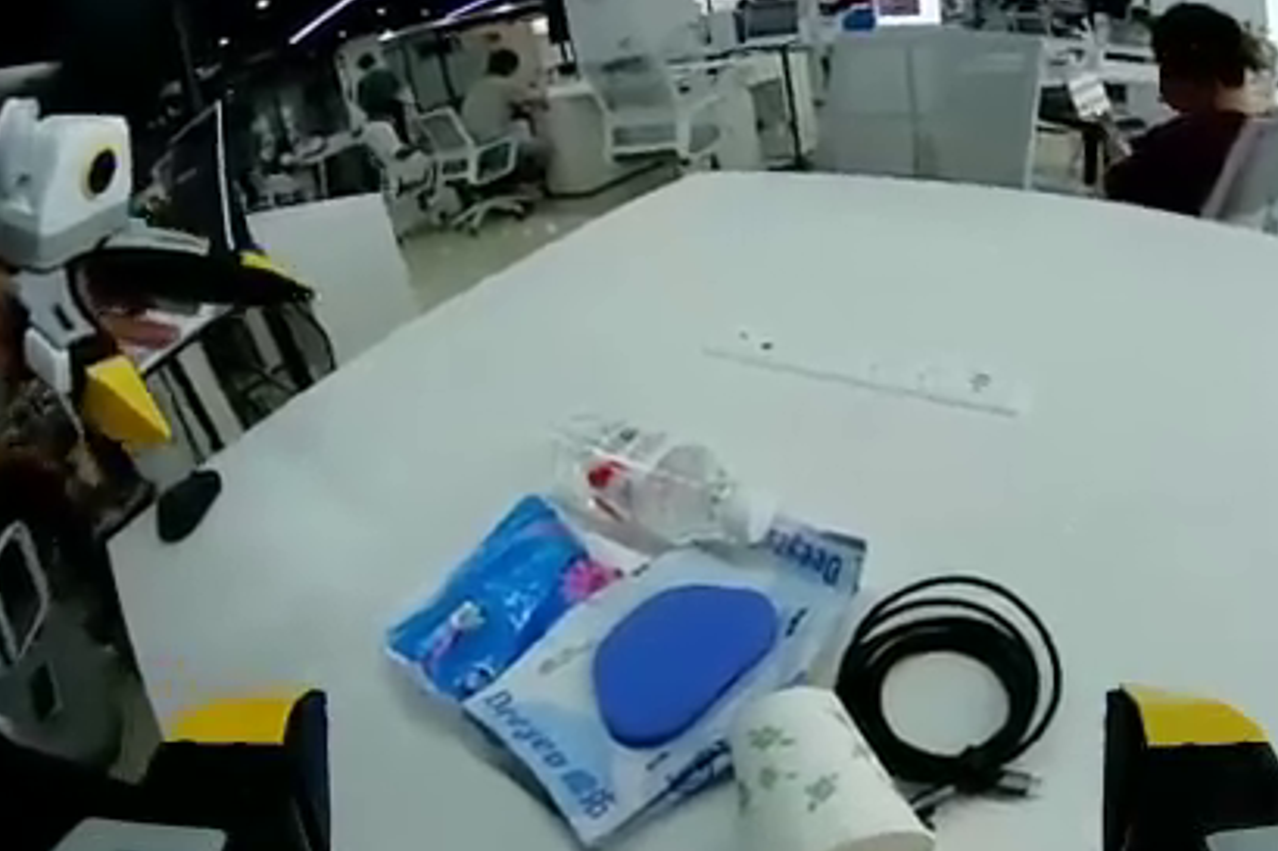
[request] Turn the picture a quarter turn counterclockwise: would the white paper cup be above or below the smaller blue packet at (531, 565)? Format: JSON
[reply] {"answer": "above"}
[request] In the camera view, does sliding the white paper cup away from the bottle at (628, 472) mean moving it right or left? Format: JSON
[reply] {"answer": "right"}
[request] Making a collage where they overlap and the real depth order is kept, which of the bottle at (628, 472) or the white paper cup goes in front? Format: JSON
[reply] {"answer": "the white paper cup"}
[request] Which is nearer to bumping into the top border of the picture: the white paper cup or the bottle at (628, 472)? Format: JSON
[reply] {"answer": "the bottle"}
[request] If a scanner read this picture from top to bottom, which of the white paper cup or the smaller blue packet at (531, 565) would get scanned last? Format: JSON
[reply] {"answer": "the white paper cup"}
